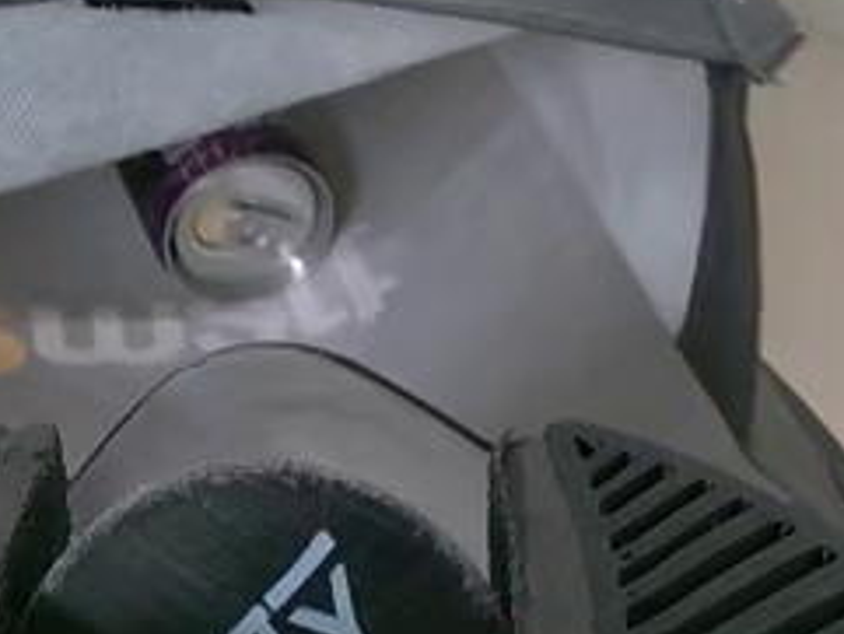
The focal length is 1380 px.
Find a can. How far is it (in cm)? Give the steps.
Position in the image: (239, 208)
Edges: (152, 240), (326, 187)
Size in pixels = sqrt((326 - 152)**2 + (240 - 187)**2) = 182 px
Physical size ~ 5.5 cm
Distance from the camera = focal length * physical size / size in pixels = 1380 * 5.5 / 182 = 41.7 cm
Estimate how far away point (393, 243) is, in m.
0.427
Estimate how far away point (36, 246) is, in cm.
45.3
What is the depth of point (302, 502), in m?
0.099
